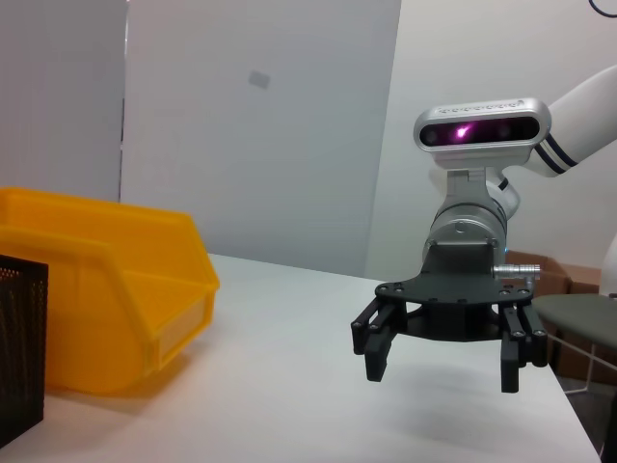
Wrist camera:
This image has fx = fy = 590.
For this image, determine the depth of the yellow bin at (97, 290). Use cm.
41.0
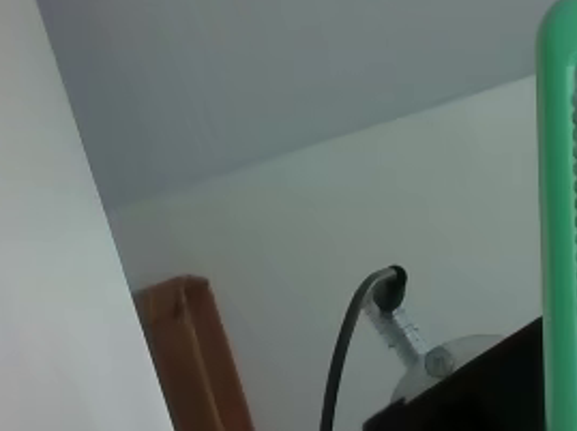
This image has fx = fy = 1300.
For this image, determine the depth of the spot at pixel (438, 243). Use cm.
266.2
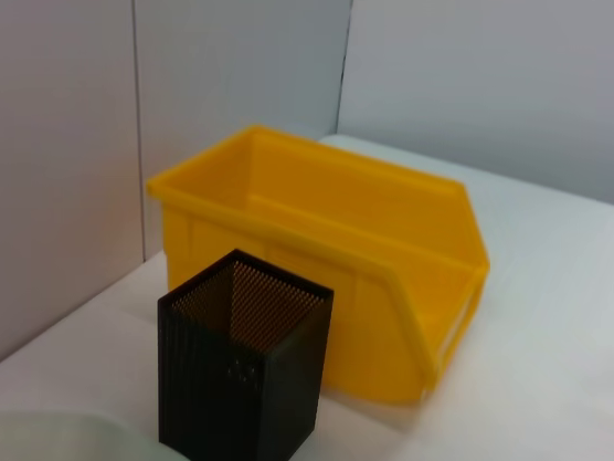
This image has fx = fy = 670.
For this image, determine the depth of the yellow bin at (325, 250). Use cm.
40.6
